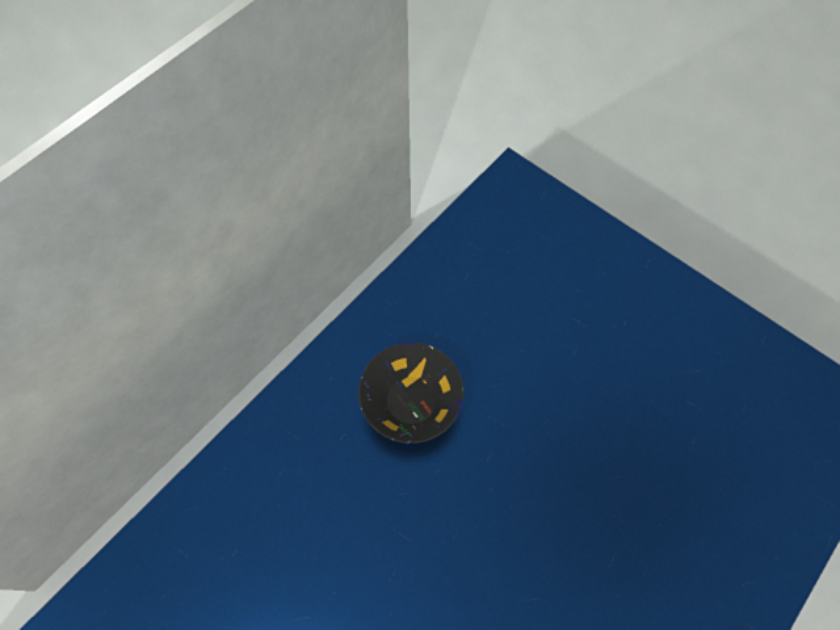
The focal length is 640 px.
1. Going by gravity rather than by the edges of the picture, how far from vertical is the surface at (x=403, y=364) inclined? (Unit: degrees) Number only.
41
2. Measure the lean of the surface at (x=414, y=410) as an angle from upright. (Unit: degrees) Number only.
90
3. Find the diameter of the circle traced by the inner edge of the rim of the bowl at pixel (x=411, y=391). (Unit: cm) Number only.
17.2
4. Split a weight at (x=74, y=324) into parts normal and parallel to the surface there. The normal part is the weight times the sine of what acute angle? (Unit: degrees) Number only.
0
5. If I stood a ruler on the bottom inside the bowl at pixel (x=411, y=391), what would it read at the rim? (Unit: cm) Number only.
5.1
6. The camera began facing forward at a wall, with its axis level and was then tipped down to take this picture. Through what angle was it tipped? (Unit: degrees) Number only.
65
